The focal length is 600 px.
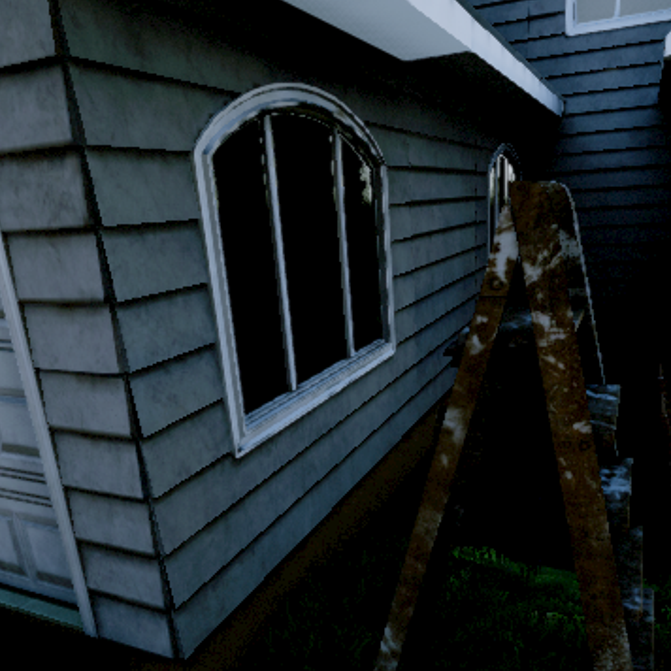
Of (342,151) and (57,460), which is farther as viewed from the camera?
(342,151)

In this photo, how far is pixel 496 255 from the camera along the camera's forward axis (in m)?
1.84

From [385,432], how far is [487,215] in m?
3.51

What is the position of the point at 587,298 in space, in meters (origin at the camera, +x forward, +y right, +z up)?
(2.23, 0.94, 0.13)

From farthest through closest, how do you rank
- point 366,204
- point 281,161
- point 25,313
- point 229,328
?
point 366,204
point 281,161
point 229,328
point 25,313

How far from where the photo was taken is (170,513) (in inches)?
93.4

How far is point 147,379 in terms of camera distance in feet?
7.46

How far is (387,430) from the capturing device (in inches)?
174

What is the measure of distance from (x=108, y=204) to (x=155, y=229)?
23 cm

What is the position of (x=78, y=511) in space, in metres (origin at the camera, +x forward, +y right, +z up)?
(2.48, -1.05, -0.73)

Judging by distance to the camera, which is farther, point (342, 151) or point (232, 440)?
point (342, 151)

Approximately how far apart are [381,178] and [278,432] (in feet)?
6.41

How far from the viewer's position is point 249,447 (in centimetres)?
281

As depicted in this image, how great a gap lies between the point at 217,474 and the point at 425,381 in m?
2.82

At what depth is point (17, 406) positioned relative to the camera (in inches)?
106

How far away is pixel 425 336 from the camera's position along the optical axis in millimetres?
5118

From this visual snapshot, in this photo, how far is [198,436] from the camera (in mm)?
2522

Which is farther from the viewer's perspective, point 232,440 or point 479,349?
point 232,440

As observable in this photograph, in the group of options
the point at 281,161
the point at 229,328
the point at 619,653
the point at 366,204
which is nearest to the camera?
the point at 619,653

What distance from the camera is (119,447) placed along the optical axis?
2.28m

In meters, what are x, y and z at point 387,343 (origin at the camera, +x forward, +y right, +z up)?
(4.30, 0.38, -0.08)

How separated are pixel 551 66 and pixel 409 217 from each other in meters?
5.30

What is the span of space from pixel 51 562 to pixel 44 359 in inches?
46.0
